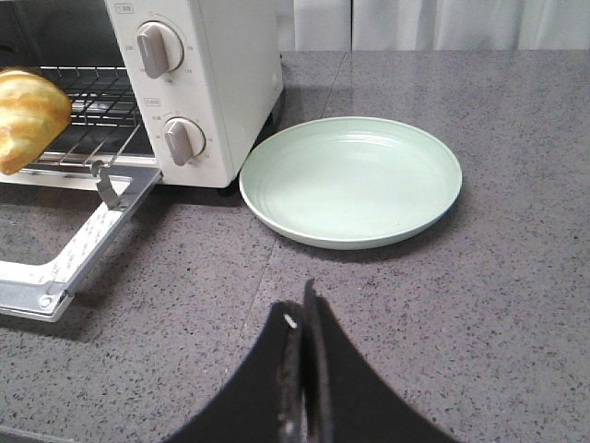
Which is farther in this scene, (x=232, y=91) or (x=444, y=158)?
(x=444, y=158)

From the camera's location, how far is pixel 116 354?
0.308 meters

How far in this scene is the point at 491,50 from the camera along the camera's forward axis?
0.666 metres

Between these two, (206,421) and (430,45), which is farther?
(430,45)

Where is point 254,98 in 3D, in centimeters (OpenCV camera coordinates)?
(-3.6, -11.0, 44.4)

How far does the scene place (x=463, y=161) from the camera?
0.454 meters

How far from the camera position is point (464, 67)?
0.627 m

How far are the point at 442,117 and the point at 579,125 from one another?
14.0cm

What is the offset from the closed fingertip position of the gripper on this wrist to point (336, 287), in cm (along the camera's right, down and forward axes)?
(3.0, 2.5, 22.3)

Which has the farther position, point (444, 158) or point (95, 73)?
point (95, 73)

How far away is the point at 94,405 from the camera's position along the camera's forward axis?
0.280m

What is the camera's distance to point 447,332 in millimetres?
302

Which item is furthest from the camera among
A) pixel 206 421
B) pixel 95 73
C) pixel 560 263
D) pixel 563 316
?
pixel 95 73

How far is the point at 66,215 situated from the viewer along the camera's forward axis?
17.08 inches

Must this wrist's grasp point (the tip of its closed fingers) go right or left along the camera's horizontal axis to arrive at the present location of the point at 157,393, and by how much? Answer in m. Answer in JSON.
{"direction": "left", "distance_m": 0.087}

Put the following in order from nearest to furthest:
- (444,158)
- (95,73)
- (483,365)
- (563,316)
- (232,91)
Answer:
(483,365) → (563,316) → (232,91) → (444,158) → (95,73)

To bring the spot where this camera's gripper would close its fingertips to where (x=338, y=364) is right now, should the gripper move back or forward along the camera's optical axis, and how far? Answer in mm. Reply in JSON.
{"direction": "back", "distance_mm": 34}

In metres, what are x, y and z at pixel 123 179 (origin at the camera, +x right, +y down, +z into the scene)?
(-0.149, -0.028, 0.405)

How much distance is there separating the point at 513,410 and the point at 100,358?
0.846ft

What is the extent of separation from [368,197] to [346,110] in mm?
184

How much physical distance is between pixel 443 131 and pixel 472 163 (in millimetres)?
66

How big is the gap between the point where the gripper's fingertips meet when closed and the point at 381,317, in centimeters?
21.1

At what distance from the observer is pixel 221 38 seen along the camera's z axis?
0.357 meters

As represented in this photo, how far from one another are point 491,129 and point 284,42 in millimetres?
369

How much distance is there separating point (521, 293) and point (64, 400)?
1.018 feet

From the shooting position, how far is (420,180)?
422mm

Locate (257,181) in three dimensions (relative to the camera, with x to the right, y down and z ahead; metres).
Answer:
(-0.032, -0.028, 0.426)
